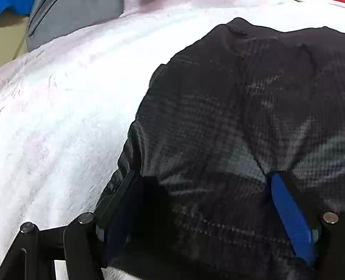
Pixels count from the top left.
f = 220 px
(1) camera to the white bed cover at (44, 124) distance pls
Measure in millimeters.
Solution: roughly 236 mm
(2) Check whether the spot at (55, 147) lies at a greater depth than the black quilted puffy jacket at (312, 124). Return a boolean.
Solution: true
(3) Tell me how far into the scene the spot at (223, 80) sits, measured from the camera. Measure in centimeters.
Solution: roughly 15.8 cm
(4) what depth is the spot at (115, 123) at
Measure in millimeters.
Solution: roughly 216 mm
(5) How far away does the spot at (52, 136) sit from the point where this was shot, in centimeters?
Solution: roughly 22.0 cm
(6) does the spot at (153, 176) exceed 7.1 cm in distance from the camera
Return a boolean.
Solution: true
